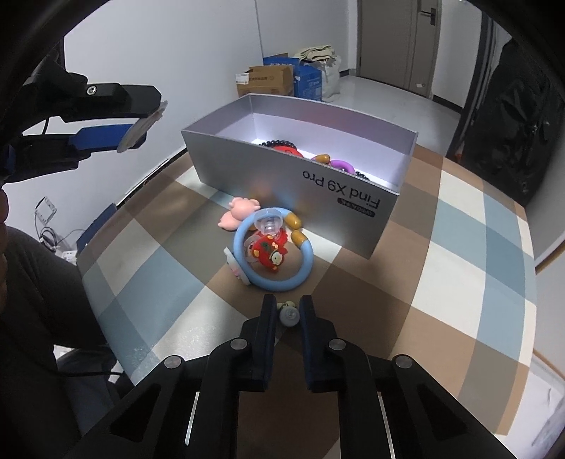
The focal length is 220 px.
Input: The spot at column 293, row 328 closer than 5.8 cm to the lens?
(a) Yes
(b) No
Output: b
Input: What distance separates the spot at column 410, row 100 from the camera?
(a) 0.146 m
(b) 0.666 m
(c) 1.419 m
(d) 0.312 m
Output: c
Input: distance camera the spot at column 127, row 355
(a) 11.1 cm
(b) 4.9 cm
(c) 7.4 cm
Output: a
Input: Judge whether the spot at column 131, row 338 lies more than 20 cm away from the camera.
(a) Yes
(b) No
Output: b
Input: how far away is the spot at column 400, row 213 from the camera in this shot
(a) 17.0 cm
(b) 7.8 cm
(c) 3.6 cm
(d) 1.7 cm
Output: a
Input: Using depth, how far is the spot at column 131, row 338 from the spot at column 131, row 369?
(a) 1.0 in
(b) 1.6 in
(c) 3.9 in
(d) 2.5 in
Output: a
